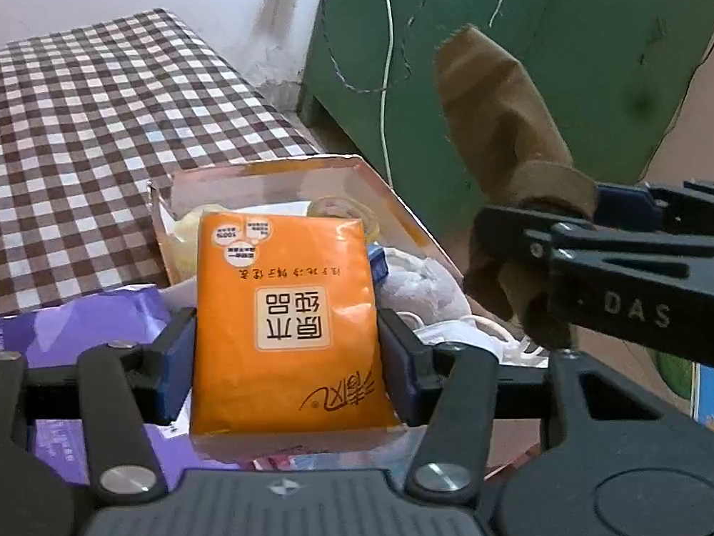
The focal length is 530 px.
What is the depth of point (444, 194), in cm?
85.3
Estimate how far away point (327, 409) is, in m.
0.117
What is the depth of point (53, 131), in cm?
38.0
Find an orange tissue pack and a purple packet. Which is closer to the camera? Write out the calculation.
Orange tissue pack: at (288, 357), depth ≈ 12.2 cm
Purple packet: at (49, 334), depth ≈ 18.9 cm
Comparison: 12.2 < 18.9
Closer to the camera: orange tissue pack
